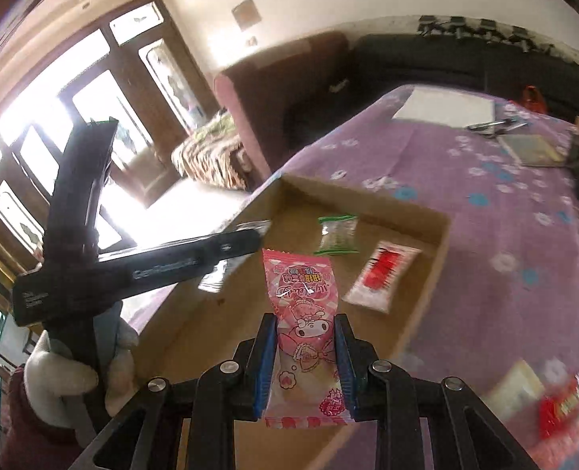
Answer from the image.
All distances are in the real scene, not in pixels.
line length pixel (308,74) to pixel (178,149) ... 5.4 feet
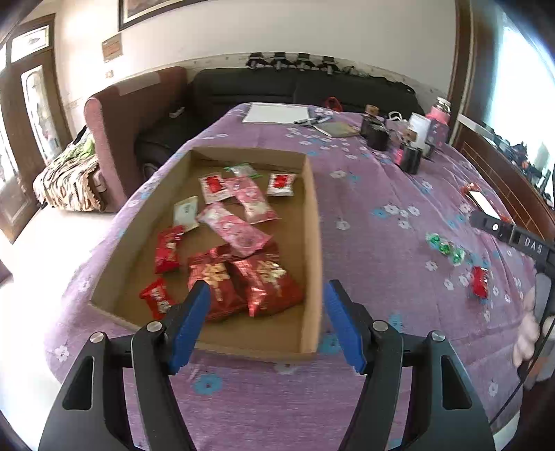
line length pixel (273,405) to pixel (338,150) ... 1.5 feet
